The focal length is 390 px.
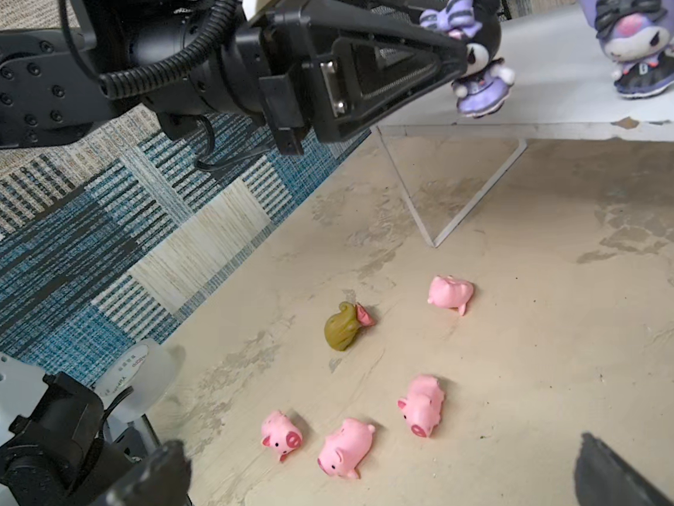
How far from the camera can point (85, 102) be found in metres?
0.241

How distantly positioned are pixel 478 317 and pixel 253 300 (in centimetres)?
37.6

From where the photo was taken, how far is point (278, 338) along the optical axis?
530 mm

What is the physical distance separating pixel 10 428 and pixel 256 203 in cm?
54.3

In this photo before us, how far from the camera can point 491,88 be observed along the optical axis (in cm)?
19.6

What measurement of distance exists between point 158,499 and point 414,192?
1.814ft

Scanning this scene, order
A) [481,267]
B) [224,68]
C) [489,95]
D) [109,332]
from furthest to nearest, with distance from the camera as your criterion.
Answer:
[109,332]
[481,267]
[224,68]
[489,95]

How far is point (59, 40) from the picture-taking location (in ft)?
0.771

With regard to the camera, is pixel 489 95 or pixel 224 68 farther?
pixel 224 68

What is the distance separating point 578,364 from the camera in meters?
0.287

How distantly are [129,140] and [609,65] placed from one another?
0.709 metres

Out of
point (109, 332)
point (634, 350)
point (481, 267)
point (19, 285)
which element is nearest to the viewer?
point (634, 350)

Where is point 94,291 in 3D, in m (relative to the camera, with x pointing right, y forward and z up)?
(-0.398, 0.716, -0.058)

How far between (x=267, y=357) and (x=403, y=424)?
224mm

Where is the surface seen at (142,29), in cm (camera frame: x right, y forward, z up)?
(-11.5, 24.9, 12.6)

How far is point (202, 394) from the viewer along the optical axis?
1.745 feet

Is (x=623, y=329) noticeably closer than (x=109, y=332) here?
Yes

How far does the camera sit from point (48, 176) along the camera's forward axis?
66.1cm

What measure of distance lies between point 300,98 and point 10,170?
2.066 ft

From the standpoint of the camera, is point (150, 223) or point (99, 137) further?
point (150, 223)

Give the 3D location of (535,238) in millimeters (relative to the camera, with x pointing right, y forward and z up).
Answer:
(213, 400, 15)

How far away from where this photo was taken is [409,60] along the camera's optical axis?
0.673 feet

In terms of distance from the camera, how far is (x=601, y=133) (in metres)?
0.211
